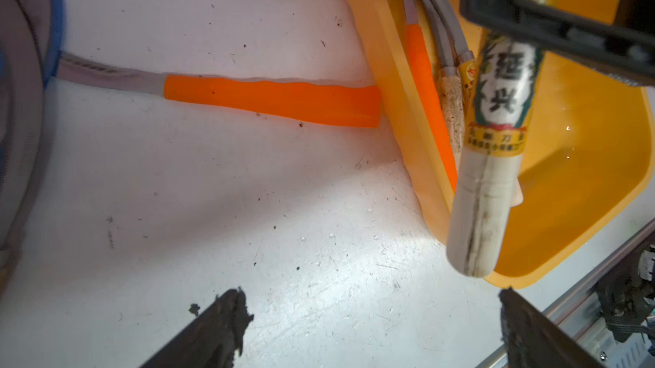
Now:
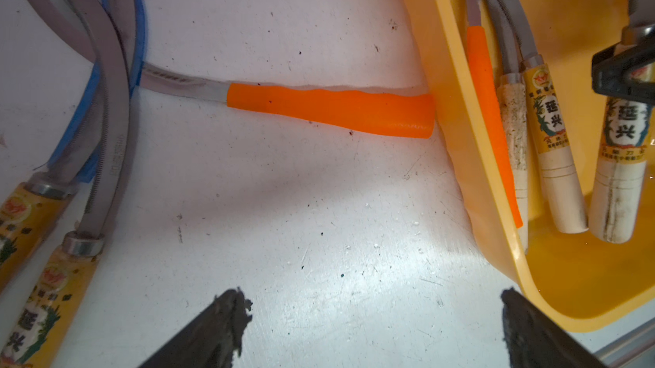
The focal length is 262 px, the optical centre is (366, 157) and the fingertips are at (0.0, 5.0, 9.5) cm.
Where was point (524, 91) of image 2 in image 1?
[460, 83]
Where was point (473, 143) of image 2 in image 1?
[416, 130]
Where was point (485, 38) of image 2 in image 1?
[423, 36]
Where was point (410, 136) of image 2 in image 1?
[360, 126]
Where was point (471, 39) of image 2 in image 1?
[409, 36]
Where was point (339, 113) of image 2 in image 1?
[288, 104]
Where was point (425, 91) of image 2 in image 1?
[371, 83]
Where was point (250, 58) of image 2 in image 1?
[189, 49]
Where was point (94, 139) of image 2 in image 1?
out of view
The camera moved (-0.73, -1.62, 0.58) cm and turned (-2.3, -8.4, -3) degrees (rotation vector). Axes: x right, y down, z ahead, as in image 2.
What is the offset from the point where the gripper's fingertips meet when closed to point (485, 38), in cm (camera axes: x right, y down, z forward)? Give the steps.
Same point in image 1: (423, 36)
Lens distortion: small
Without the rotation = (423, 36) rotated by (2.3, 8.4, 3) degrees = (474, 21)
Shift in y = 21 - 38 = -17 px
Pixels from centre = 21 - 157 = -136 px
Depth = (focal length * move down - pixels from centre * move ahead) / shift = (262 * (-1.62) - (-136) * 0.58) / (-17) = (-424.44 - (-78.88)) / (-17) = -345.56 / (-17) = 20.3 cm
Right of the camera: about 9.3 cm
Down from the camera: about -8.7 cm
From the fingertips = (right, down, depth) - fingertips = (9.3, -8.7, 20.3) - (0.0, 5.0, 9.5) = (9.3, -13.7, 10.8) cm
Would the fingertips close on that exact spot? no
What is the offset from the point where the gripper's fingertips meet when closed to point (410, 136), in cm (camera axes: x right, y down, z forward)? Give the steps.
Same point in image 1: (360, 126)
Lens distortion: small
Without the rotation = (360, 126) rotated by (2.3, 8.4, 3) degrees = (401, 116)
Shift in y = 116 - 136 = -20 px
Pixels from centre = 116 - 157 = -41 px
Depth = (focal length * move down - pixels from centre * move ahead) / shift = (262 * (-1.62) - (-41) * 0.58) / (-20) = (-424.44 - (-23.78)) / (-20) = -400.66 / (-20) = 20.0 cm
Right of the camera = (x - centre x) * depth / focal length = (410 - 366) * 20.0 / 262 = 3.4 cm
Down from the camera = (y - centre y) * depth / focal length = (136 - 157) * 20.0 / 262 = -1.6 cm
From the fingertips = (right, down, depth) - fingertips = (3.4, -1.6, 20.0) - (0.0, 5.0, 9.5) = (3.4, -6.6, 10.5) cm
Would the fingertips close on that exact spot? no
